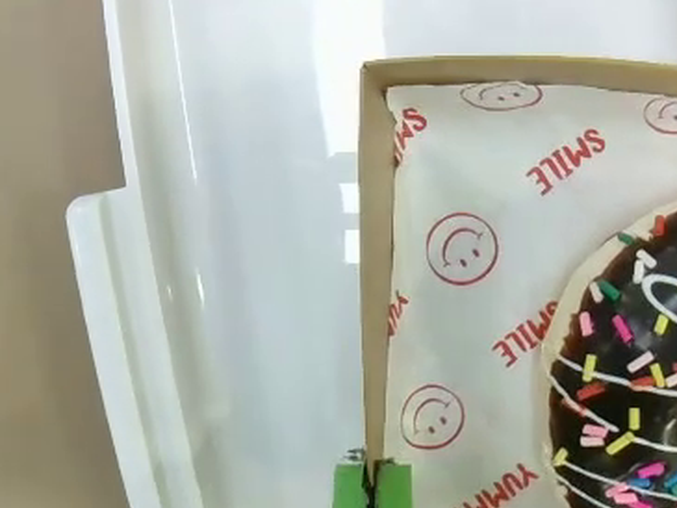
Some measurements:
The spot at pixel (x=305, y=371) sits seventeen centimetres from the camera.
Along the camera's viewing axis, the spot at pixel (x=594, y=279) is fourteen centimetres out.
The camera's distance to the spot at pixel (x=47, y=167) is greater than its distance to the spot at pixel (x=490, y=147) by three centimetres.
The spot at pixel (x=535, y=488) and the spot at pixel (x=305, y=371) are seven centimetres apart.
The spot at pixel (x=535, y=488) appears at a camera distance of sixteen centimetres.
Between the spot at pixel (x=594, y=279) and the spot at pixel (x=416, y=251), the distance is four centimetres.
